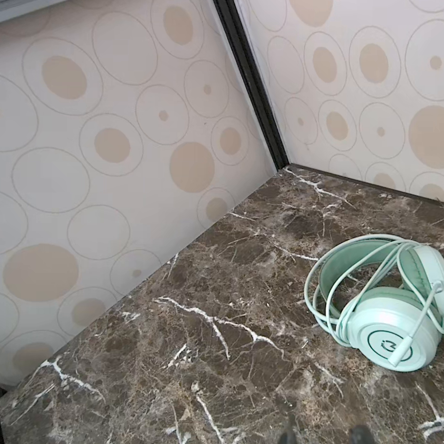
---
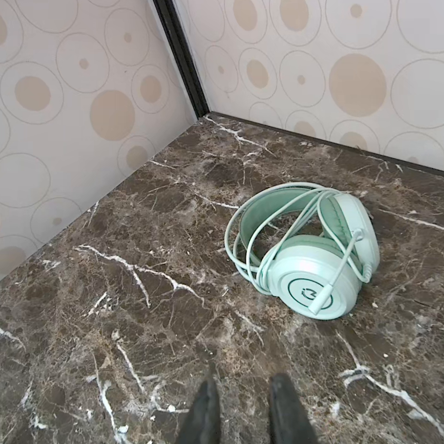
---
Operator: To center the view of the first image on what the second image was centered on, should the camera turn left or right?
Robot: right
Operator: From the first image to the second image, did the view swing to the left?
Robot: no
